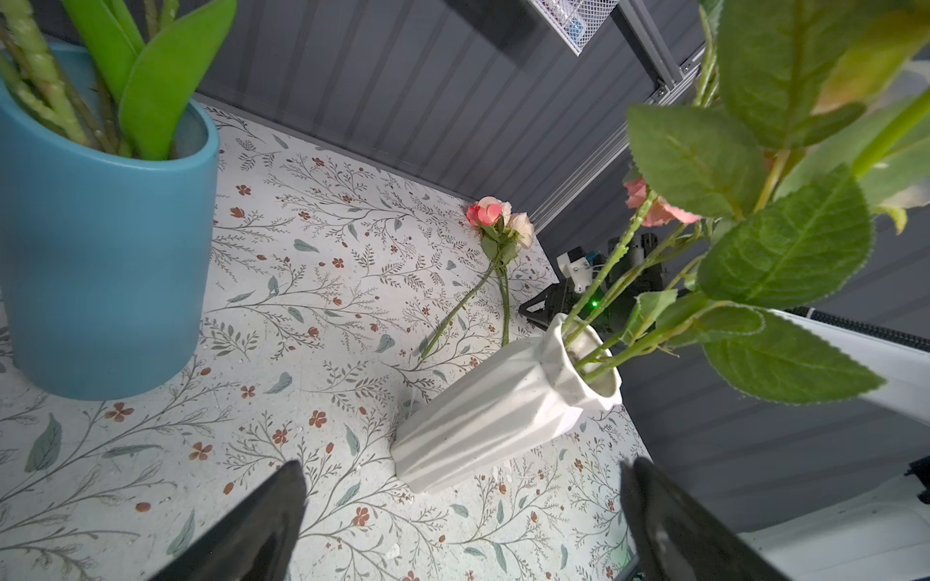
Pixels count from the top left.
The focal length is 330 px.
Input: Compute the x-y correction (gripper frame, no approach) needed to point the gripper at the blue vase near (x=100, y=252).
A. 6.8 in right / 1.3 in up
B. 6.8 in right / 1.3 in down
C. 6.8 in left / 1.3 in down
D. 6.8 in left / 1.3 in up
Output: D
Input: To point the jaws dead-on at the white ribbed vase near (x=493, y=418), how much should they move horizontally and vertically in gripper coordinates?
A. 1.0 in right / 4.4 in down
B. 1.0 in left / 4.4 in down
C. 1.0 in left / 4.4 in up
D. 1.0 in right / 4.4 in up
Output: A
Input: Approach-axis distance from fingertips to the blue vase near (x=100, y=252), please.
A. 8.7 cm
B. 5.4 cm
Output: A
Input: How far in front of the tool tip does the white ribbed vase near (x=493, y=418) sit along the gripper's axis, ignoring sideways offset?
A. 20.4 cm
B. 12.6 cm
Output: B
